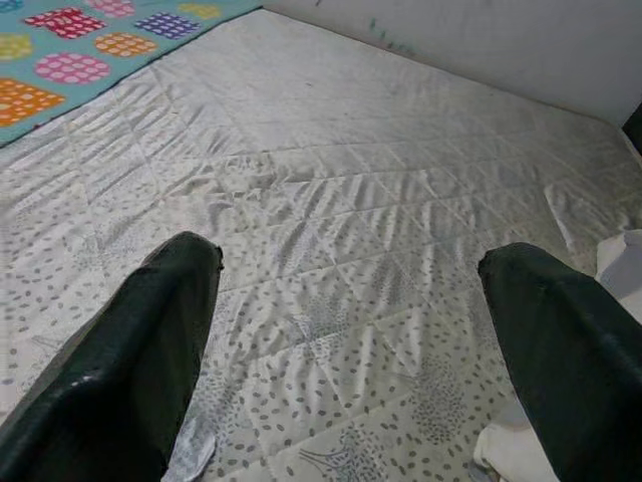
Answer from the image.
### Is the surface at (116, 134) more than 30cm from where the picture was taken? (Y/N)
Y

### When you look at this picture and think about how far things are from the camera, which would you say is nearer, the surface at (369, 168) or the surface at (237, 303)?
surface at (237, 303)

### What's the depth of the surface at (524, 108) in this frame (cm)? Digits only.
117.7

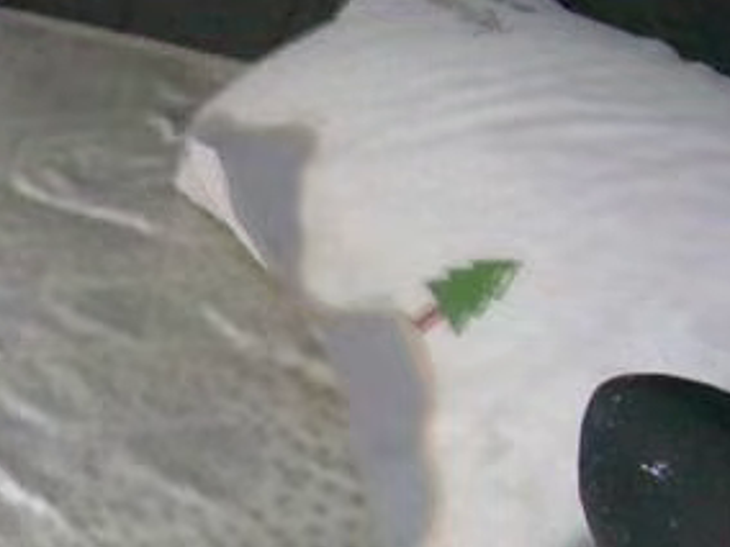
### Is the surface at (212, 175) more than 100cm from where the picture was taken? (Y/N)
N

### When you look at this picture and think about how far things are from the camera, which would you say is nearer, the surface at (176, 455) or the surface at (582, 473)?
surface at (582, 473)

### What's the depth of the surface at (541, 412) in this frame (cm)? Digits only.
48.9

